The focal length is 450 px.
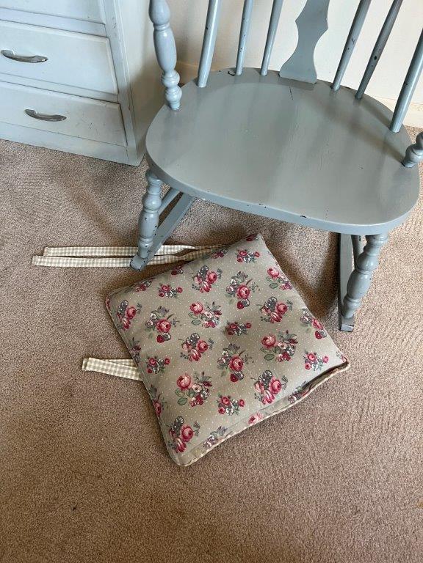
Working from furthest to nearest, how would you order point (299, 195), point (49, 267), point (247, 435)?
point (49, 267) → point (247, 435) → point (299, 195)

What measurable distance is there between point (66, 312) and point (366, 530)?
78 centimetres

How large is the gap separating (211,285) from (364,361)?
39cm

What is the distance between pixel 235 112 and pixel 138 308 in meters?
0.46

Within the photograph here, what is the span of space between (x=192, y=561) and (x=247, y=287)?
21.5 inches

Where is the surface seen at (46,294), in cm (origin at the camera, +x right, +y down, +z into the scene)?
(-40, 3, 108)

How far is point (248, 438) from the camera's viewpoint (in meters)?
0.92

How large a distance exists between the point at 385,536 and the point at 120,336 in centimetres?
67

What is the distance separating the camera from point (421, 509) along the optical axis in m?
0.87

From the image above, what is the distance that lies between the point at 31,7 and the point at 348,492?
1.16m

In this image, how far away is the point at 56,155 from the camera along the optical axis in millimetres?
1296

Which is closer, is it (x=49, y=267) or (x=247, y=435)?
(x=247, y=435)

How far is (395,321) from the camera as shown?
1.07 metres

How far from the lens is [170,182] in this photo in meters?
0.79

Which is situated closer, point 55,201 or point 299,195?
point 299,195

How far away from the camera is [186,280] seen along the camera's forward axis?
103cm

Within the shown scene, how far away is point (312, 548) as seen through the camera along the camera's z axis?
32.7 inches

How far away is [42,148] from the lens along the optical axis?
4.29 ft

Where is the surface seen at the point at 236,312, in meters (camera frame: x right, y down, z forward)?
(0.05, 0.07, 0.99)

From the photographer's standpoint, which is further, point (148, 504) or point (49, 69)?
point (49, 69)

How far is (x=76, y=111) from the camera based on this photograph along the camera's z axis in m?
1.14

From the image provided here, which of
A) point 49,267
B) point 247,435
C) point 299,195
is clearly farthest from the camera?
point 49,267

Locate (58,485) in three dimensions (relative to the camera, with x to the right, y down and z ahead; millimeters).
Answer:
(-295, 395, 866)
